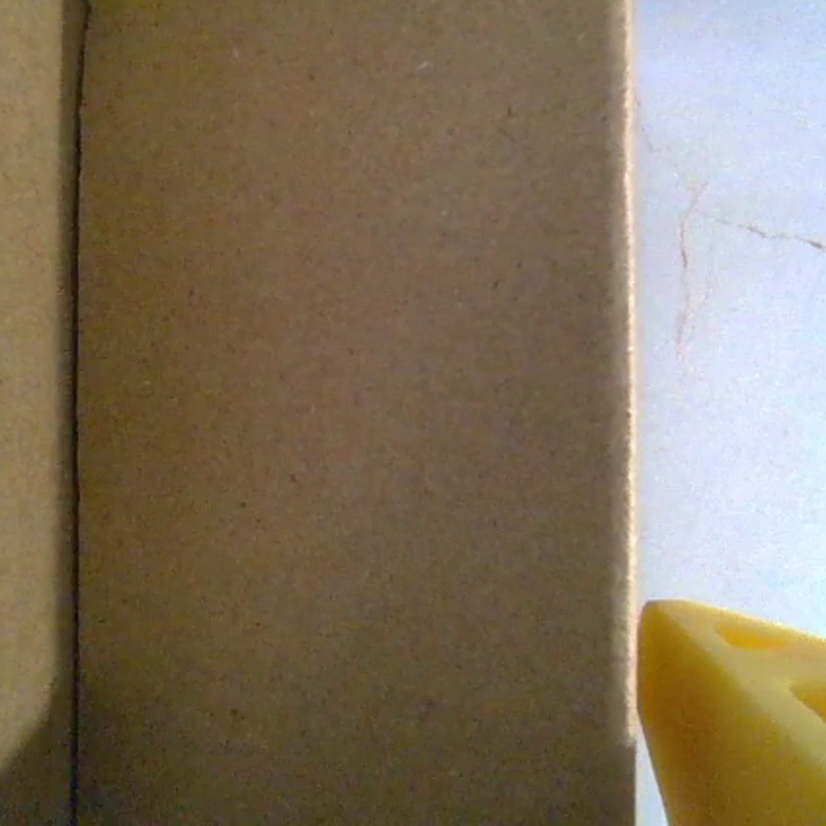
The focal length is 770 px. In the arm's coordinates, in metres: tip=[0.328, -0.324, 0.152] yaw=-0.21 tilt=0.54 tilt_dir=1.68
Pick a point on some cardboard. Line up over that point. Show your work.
Cardboard: pixel (354, 274)
Going straight down, the gripper lands at: (375, 642)
Error right in the image: about 0.005 m (as if seen from straight overhead; perspective puts the point's pixel left of the landing spot)
Error up in the image: about 0.039 m
Image right, in the arm's axes = (cos(yaw), sin(yaw)) = (cos(-0.21), sin(-0.21)) = (0.978, -0.208)
Image up, in the arm's axes = (-sin(yaw), cos(yaw)) = (0.208, 0.978)
Move = error right * image right + error up * image up = 0.005 * (0.978, -0.208) + 0.039 * (0.208, 0.978) = (0.013, 0.037) m
New position = tip + move = (0.328, -0.324) + (0.013, 0.037) = (0.341, -0.287) m
Distance to move = sqrt(0.013^2 + 0.037^2) = 0.039 m
Lined up to begin with (within 0.02 m)? 0.039 >= 0.02, so no
